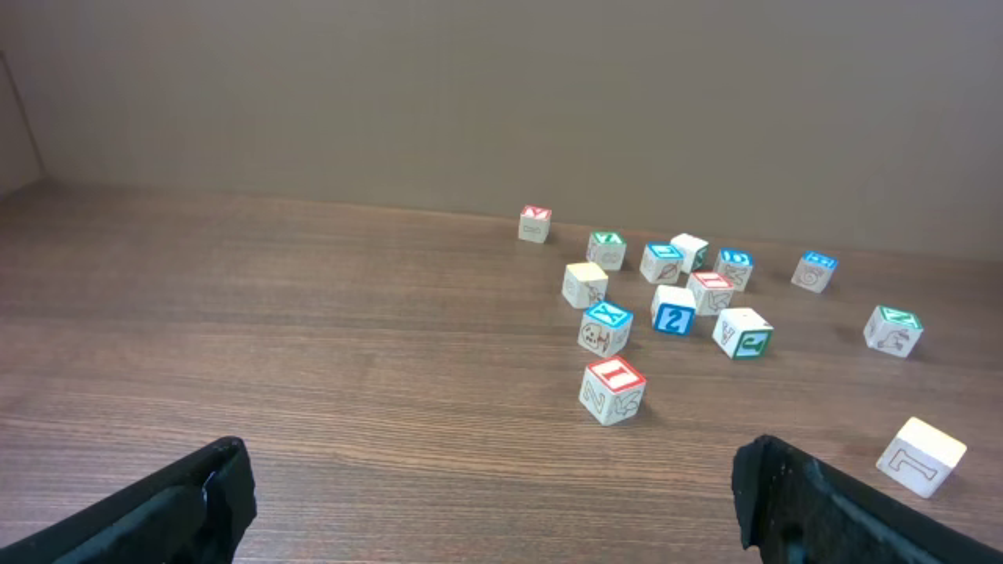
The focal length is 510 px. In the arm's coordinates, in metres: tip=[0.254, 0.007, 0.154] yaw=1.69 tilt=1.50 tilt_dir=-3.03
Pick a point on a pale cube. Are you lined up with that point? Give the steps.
Pale cube: at (925, 453)
Spot straight below the gripper: below the image
Offset right in the image ≈ 0.272 m
Offset up in the image ≈ 0.147 m
Image right, in the arm's axes = (cos(yaw), sin(yaw)) = (cos(1.69), sin(1.69)) = (-0.119, 0.993)
Image up, in the arm's axes = (-sin(yaw), cos(yaw)) = (-0.993, -0.119)
Move = offset right × image right + offset up × image up = 0.272 × (-0.119, 0.993) + 0.147 × (-0.993, -0.119) = (-0.178, 0.253) m
Target = tip + move = (0.254, 0.007) + (-0.178, 0.253) = (0.076, 0.260) m
Distance to move = √((-0.178)² + 0.253²) = 0.309 m
Lined up (within 0.02 m)? 0.309 ≥ 0.02, so no
